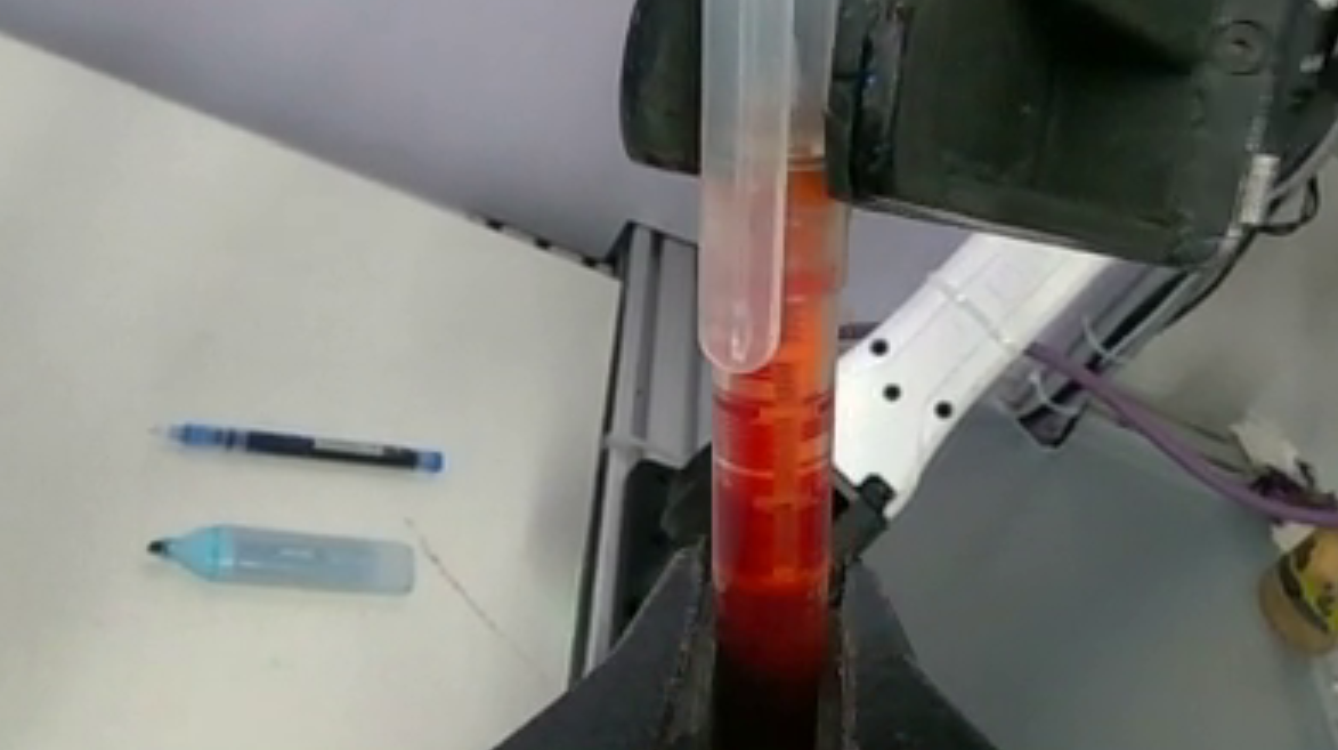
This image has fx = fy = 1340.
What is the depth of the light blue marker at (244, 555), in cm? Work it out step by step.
Actual span ≈ 10.3 cm
Opposite edges: (148, 547), (411, 569)
Span in the image = √((411 − 148)² + (569 − 547)²) = 264 px
Depth = focal length × actual span ÷ span in the image = 1340 × 10.3 ÷ 264 = 52.3 cm
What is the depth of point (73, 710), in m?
0.475
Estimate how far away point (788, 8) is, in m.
0.088
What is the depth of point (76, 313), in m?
0.576
